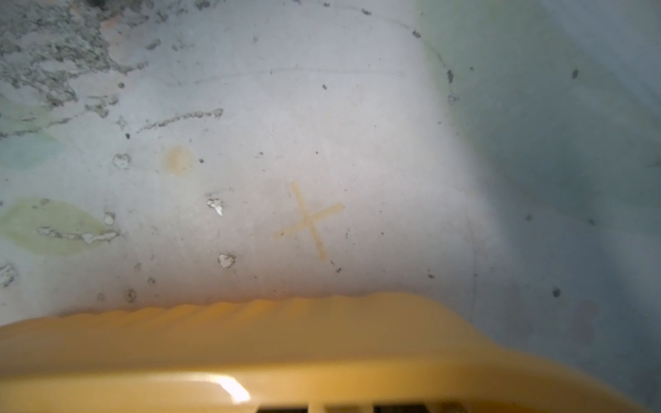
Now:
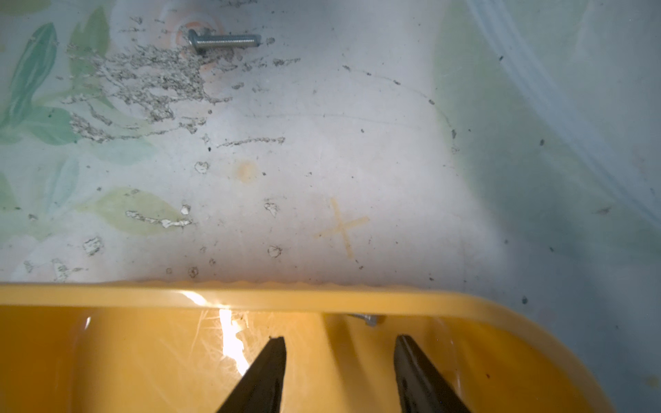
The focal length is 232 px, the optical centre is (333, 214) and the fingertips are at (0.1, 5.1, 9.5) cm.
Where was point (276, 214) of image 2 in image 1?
[224, 212]
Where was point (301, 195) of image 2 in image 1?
[252, 184]
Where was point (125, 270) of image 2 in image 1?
[48, 301]
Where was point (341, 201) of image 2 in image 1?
[305, 186]
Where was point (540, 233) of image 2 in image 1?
[574, 202]
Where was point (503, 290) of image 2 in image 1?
[527, 283]
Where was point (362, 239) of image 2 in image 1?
[337, 233]
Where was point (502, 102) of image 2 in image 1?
[516, 22]
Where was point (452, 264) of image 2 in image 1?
[458, 254]
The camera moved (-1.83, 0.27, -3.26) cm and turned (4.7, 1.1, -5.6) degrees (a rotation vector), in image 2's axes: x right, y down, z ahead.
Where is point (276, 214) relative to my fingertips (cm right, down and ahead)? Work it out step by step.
Same point in image 1: (224, 212)
Lens distortion: small
Without the rotation = (224, 212) rotated by (-4.7, -1.1, 5.6) degrees = (218, 220)
Parallax in x = 218 - 276 = -58 px
Pixels from centre = 218 - 333 = -115 px
Depth = (focal length * move right - pixels from centre * move ahead) / parallax = (232 * (-1.83) - (-115) * (-3.26)) / (-58) = (-424.56 - 374.9) / (-58) = -799.46 / (-58) = 13.8 cm
Right of the camera = (x - centre x) * depth / focal length = (276 - 333) * 13.8 / 232 = -3.4 cm
Down from the camera = (y - centre y) * depth / focal length = (214 - 214) * 13.8 / 232 = 0.0 cm
Offset = (right, down, depth) - fingertips = (-3.4, 0.0, 13.8) - (0.1, 5.1, 9.5) = (-3.5, -5.1, 4.3) cm
Between the fingers? no
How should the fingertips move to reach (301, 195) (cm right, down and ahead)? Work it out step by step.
Same point in image 1: (252, 184)
Lens distortion: small
Without the rotation = (252, 184) rotated by (-4.7, -1.1, 5.6) degrees = (250, 195)
Parallax in x = 250 - 301 = -51 px
Pixels from centre = 250 - 333 = -83 px
Depth = (focal length * move right - pixels from centre * move ahead) / parallax = (232 * (-1.83) - (-83) * (-3.26)) / (-51) = (-424.56 - 270.58) / (-51) = -695.14 / (-51) = 13.6 cm
Right of the camera = (x - centre x) * depth / focal length = (301 - 333) * 13.6 / 232 = -1.9 cm
Down from the camera = (y - centre y) * depth / focal length = (195 - 214) * 13.6 / 232 = -1.1 cm
Offset = (right, down, depth) - fingertips = (-1.9, -1.1, 13.6) - (0.1, 5.1, 9.5) = (-2.0, -6.2, 4.1) cm
Between the fingers? no
